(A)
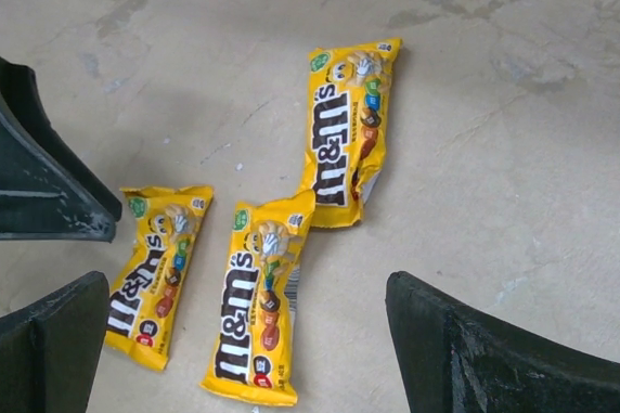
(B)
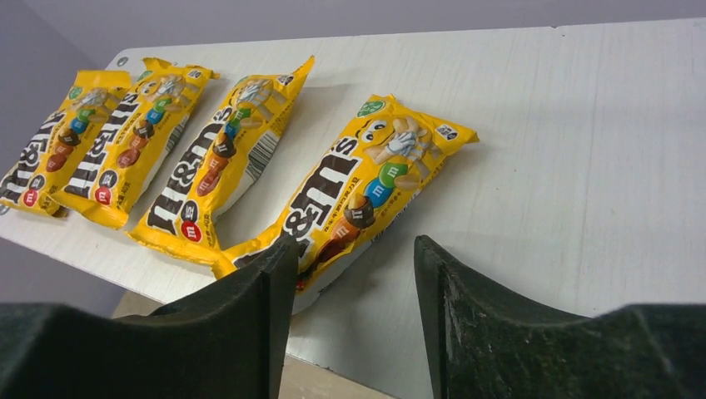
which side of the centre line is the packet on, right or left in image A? left
